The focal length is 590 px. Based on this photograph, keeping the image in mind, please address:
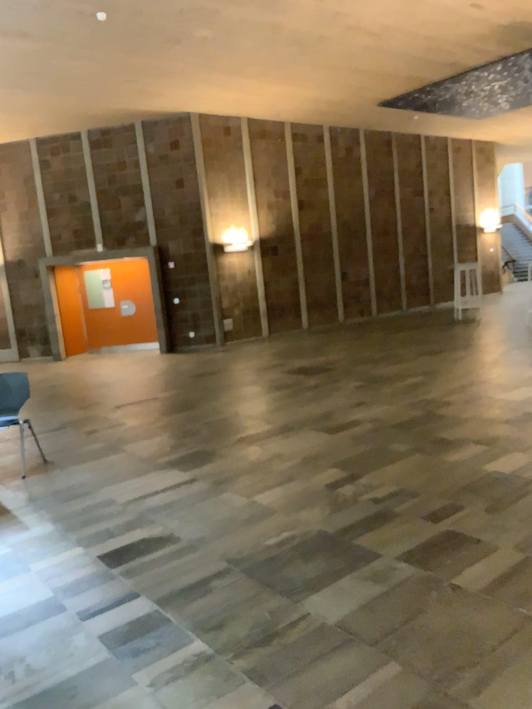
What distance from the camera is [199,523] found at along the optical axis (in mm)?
3574

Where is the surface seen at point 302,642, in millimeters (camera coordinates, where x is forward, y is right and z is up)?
(2357, 139, -1151)

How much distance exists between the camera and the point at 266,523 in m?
3.49

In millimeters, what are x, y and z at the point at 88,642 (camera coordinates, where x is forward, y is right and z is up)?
(2484, -746, -1213)

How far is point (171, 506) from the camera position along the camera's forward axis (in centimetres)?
387

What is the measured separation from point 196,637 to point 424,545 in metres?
1.25

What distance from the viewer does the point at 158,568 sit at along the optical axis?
3066 mm

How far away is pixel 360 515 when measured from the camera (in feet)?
11.4

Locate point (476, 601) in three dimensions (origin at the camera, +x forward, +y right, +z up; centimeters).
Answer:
(253, 89, -106)

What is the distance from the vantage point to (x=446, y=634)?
7.63 feet

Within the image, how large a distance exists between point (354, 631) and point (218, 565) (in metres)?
0.88

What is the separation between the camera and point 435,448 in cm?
451

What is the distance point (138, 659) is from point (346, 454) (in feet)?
8.35

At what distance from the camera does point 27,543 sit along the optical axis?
139 inches

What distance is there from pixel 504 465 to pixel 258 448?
1.91 metres

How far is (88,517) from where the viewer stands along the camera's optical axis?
3.81 m
